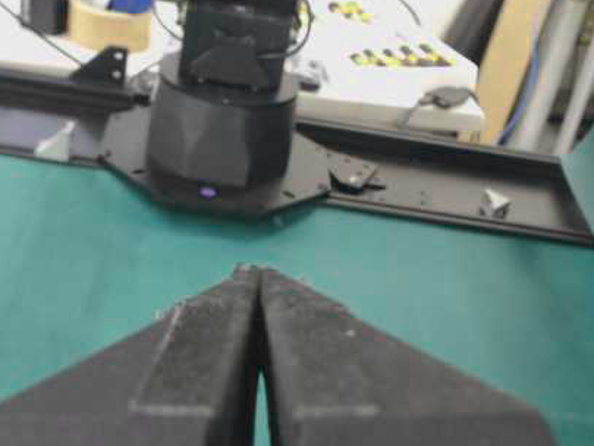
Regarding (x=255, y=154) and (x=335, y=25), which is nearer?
(x=255, y=154)

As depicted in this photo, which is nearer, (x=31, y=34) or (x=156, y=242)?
(x=156, y=242)

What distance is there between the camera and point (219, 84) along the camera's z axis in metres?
0.728

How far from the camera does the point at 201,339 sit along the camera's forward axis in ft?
0.379

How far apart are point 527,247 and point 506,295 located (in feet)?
0.299

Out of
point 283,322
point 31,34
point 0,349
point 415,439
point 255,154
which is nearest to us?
point 415,439

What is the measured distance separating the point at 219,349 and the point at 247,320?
0.017m

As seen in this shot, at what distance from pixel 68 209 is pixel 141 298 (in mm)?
128

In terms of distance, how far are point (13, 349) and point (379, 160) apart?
44.9 cm

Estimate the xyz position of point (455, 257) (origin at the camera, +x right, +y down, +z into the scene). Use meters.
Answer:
(0.129, 0.028, 0.780)

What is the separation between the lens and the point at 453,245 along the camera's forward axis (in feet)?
2.615

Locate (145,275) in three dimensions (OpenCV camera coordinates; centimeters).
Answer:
(-10.7, 3.7, 67.0)

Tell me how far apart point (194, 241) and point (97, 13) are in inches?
16.92

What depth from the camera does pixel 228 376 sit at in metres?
0.101

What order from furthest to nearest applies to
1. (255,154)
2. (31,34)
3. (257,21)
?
1. (31,34)
2. (255,154)
3. (257,21)

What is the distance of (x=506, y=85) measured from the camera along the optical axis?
283.7 centimetres

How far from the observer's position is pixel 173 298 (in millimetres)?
651

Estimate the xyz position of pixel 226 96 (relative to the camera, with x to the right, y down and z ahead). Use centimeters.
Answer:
(-5.3, -9.6, 72.4)

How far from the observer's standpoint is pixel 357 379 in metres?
0.099

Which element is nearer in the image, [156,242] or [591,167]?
[156,242]

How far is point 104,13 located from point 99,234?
42.4cm

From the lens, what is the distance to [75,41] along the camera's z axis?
1.079m

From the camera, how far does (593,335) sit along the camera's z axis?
715 mm
